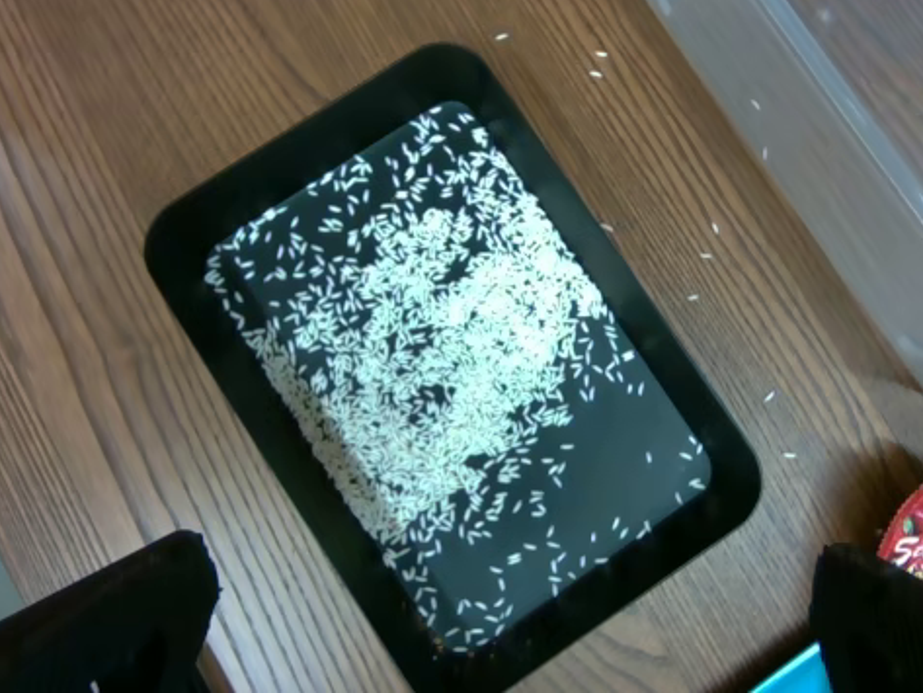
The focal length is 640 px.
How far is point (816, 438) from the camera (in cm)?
33.0
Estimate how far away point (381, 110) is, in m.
0.319
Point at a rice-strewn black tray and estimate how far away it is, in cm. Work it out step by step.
Location: (477, 608)
Endpoints: (295, 129), (609, 611)
Span in the image = sqrt((609 - 295)^2 + (611 - 129)^2) = 575 px
Real span ≈ 27.7 cm
Distance = focal length * real span / span in the image = 640 * 27.7 / 575 = 30.8 cm
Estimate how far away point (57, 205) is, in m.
0.334
